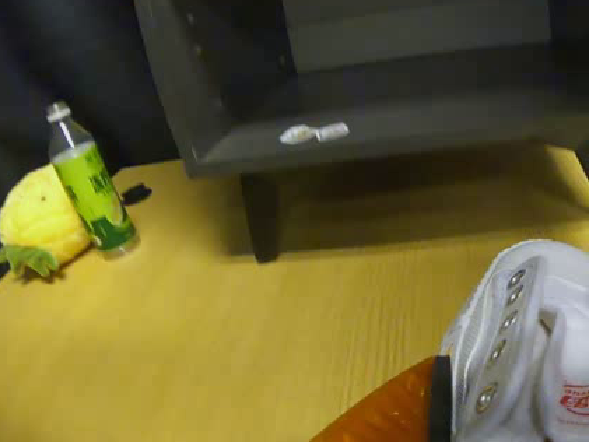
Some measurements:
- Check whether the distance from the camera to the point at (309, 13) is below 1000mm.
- Yep.
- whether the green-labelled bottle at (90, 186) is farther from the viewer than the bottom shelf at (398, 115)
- Yep.
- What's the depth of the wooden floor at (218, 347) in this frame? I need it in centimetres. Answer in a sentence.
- The wooden floor at (218, 347) sits 34.6cm from the camera.
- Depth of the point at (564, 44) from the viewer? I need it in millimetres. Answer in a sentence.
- Seen from the camera, the point at (564, 44) lies at a depth of 397mm.
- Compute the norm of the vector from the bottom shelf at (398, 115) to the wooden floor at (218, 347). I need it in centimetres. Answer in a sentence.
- From the bottom shelf at (398, 115) to the wooden floor at (218, 347) it is 24.9cm.
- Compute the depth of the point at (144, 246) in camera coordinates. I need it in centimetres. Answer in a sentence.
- Relative to the camera, the point at (144, 246) sits at a depth of 53.9cm.
